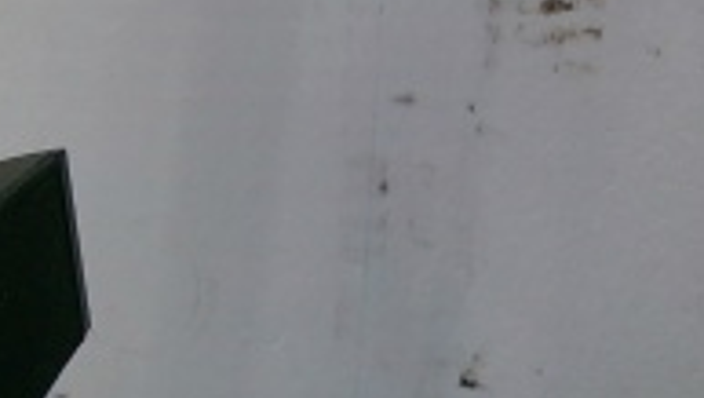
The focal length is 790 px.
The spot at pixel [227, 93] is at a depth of 28 centimetres.
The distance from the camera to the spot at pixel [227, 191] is 29 centimetres.
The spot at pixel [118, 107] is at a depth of 29 centimetres.
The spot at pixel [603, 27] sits 26 centimetres from the camera.
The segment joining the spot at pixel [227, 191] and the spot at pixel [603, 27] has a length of 14 centimetres.
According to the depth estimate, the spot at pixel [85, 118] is 29 centimetres from the camera.
